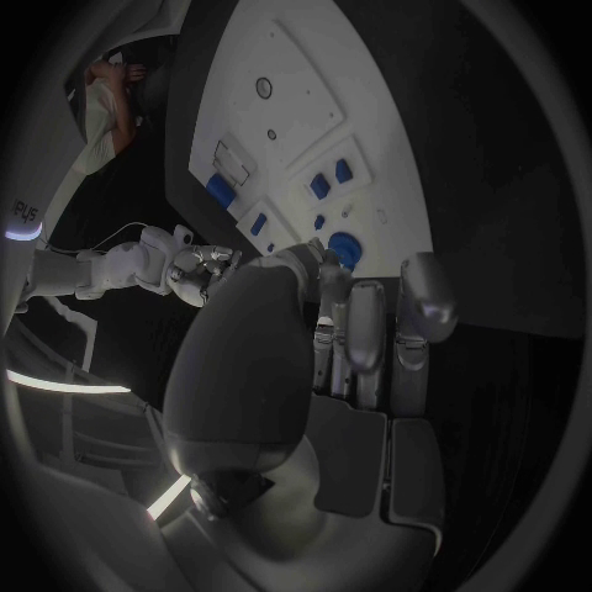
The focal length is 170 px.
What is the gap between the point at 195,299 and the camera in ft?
0.876

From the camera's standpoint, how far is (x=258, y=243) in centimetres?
40.4

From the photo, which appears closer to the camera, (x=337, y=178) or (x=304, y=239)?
(x=337, y=178)

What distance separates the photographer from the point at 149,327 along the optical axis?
0.967m

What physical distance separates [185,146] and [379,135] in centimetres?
38.0

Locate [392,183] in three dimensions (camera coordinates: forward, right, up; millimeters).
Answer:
(162, 112, 109)

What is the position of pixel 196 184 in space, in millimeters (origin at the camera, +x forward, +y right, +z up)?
(358, -273, 242)

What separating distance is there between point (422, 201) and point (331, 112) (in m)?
0.133

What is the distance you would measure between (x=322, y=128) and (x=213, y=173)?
25.5cm

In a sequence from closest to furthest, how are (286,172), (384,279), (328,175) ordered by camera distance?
(328,175) → (286,172) → (384,279)

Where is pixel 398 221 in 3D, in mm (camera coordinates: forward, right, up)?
(195, 137, 83)

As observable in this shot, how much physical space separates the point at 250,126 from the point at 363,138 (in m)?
0.146

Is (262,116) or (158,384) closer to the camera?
(262,116)

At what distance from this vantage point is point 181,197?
44.8 cm

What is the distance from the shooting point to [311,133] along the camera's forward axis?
157 millimetres

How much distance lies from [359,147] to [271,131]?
0.362ft

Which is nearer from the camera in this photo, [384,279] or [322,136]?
[322,136]

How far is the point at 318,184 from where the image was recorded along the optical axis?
0.190m

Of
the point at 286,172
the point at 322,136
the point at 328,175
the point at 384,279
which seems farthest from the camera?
the point at 384,279

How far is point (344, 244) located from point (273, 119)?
0.187m

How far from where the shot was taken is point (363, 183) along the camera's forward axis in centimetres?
17.5

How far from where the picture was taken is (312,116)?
0.140 metres

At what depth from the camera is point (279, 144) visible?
0.185 metres
